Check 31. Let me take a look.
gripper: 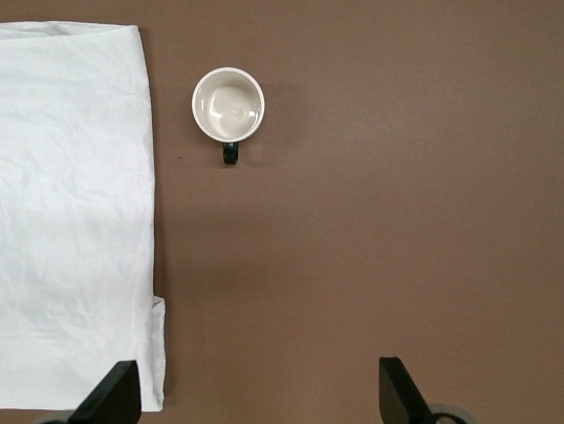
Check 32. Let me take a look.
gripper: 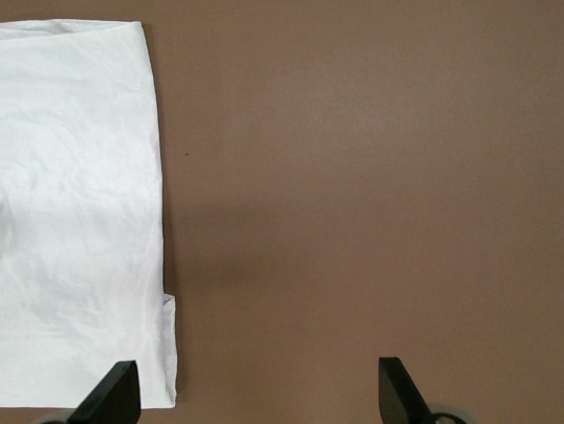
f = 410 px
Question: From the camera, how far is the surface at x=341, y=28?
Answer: The scene depth at the surface at x=341, y=28 is 23.1 inches.

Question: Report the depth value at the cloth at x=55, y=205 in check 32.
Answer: The depth of the cloth at x=55, y=205 in check 32 is 24.6 inches.

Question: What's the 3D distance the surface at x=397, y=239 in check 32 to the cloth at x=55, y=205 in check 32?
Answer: The real-world distance between the surface at x=397, y=239 in check 32 and the cloth at x=55, y=205 in check 32 is approximately 20.9 inches.

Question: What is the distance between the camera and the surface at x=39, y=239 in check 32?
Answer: The surface at x=39, y=239 in check 32 is at a depth of 24.8 inches.

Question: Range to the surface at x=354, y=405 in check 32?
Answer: The camera is separated from the surface at x=354, y=405 in check 32 by 26.2 inches.

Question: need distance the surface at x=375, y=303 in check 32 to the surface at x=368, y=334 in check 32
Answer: The 3D distance between the surface at x=375, y=303 in check 32 and the surface at x=368, y=334 in check 32 comes to 2.1 inches.

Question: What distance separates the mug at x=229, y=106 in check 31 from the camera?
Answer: In camera coordinates, the mug at x=229, y=106 in check 31 has a depth of 24.0 inches.

